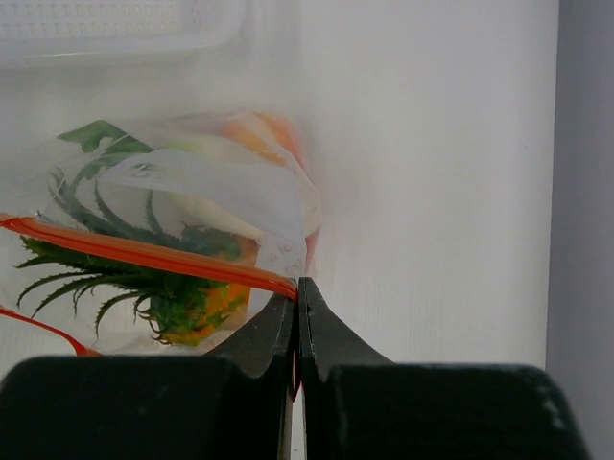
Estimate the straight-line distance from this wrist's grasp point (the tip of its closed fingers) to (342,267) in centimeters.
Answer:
24.9

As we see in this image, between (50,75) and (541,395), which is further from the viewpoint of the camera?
(50,75)

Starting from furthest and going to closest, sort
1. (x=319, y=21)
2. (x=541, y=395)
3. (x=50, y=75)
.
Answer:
(x=319, y=21) → (x=50, y=75) → (x=541, y=395)

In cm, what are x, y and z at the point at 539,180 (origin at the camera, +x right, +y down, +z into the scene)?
(29.5, -6.7, 47.2)

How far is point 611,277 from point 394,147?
303 mm

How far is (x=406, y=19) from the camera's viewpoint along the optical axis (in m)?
0.42

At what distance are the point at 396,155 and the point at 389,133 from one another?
0.03 meters

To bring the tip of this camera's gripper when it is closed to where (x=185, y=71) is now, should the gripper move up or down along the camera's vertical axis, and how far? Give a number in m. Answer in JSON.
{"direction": "up", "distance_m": 0.173}

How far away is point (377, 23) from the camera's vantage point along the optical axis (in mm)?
410

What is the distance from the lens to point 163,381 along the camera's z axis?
0.03 m

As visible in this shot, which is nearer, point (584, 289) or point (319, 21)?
point (319, 21)

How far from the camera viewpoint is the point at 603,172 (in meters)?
0.46

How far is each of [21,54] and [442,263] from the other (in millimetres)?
452

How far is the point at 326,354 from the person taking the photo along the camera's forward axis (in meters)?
0.08

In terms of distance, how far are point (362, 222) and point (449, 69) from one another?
0.21 metres

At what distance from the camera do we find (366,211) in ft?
1.32

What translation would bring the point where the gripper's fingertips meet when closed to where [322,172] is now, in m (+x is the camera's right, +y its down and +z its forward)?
(0.020, -0.082, 0.241)

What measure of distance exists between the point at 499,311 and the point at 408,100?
0.897ft

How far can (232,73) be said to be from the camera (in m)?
0.36

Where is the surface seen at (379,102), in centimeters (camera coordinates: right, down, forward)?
(7.9, -14.3, 40.9)

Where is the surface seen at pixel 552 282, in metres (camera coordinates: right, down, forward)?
(0.317, 0.063, 0.481)

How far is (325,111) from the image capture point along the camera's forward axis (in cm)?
39.1

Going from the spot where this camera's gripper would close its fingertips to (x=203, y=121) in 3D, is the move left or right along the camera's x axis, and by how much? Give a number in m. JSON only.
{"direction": "left", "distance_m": 0.094}

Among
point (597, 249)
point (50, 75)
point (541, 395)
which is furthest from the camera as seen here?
point (597, 249)

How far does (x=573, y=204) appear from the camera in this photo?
481 mm

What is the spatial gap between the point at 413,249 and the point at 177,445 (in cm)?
40.9

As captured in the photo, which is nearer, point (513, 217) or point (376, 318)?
point (376, 318)
